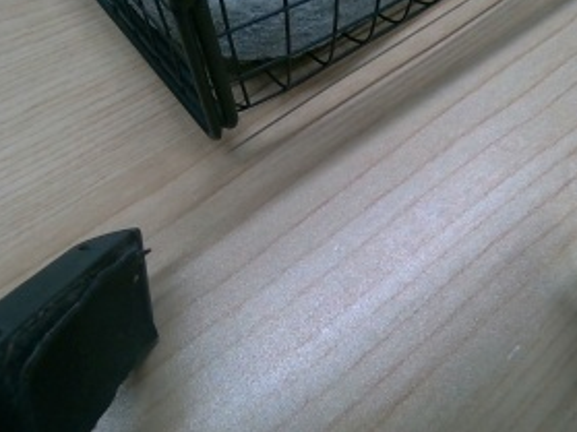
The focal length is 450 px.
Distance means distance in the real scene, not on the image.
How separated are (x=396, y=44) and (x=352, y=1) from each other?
0.070 ft

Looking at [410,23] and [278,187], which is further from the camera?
[410,23]

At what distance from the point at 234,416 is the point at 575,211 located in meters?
0.092

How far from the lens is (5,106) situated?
13.1cm

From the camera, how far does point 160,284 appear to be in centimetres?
10.4

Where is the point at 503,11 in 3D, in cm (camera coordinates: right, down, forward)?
(6.8, -6.5, 13.7)

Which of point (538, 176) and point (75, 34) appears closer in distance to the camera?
point (538, 176)

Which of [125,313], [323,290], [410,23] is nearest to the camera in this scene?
[125,313]

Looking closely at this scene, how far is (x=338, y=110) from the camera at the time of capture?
123mm

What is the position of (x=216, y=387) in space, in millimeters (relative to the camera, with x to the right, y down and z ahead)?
(-15, 35, 93)

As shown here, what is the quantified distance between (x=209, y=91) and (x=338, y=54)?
0.053 m

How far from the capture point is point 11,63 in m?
0.138

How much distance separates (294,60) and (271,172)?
0.038 m

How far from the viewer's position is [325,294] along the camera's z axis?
0.328 ft

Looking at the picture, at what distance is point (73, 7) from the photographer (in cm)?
14.8

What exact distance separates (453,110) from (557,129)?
1.09 inches

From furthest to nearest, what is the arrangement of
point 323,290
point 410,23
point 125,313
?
point 410,23, point 323,290, point 125,313

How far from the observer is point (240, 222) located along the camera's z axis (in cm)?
11.0

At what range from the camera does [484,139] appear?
0.379 feet

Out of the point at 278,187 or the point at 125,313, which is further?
the point at 278,187

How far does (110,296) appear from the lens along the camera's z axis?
2.88 inches

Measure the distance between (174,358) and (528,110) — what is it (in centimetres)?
11.0

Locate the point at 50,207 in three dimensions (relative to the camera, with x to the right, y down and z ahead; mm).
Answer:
(-58, -2, 115)
